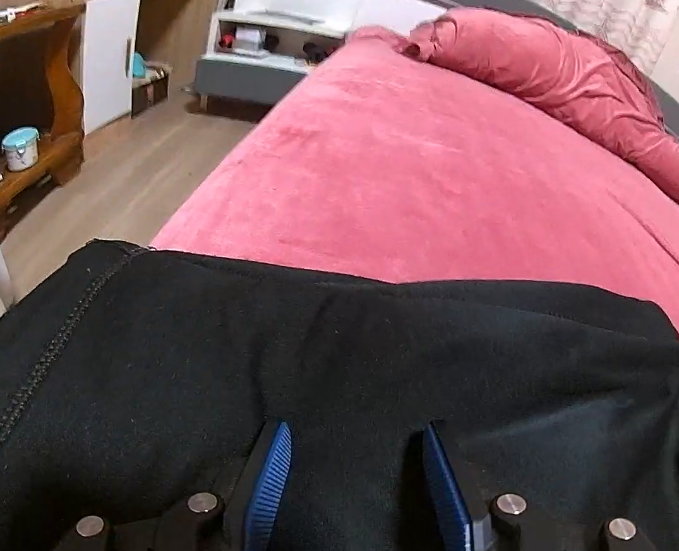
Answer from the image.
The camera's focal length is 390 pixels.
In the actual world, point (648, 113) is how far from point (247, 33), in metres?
1.540 m
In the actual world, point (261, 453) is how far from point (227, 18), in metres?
1.666 m
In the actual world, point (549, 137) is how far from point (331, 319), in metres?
0.663 m
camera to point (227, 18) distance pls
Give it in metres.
1.272 m
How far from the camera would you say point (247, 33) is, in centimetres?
133.6 cm
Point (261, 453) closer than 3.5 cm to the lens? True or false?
false
